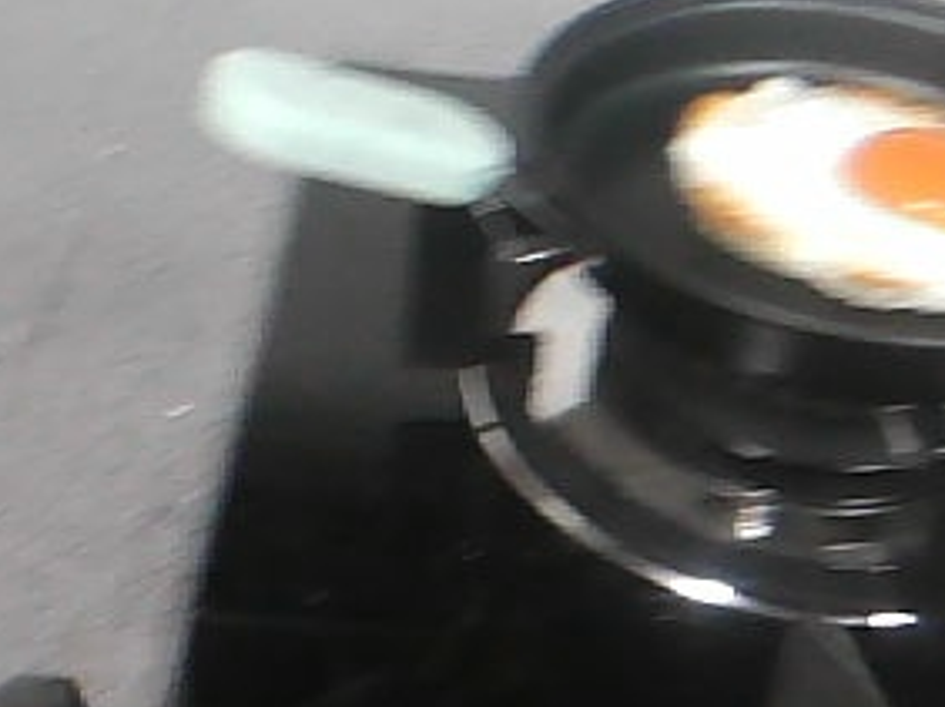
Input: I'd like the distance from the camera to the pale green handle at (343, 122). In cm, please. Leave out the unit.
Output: 32.3
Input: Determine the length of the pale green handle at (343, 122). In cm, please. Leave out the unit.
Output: 6.5
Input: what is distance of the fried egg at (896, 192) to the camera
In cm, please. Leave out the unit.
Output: 39.6
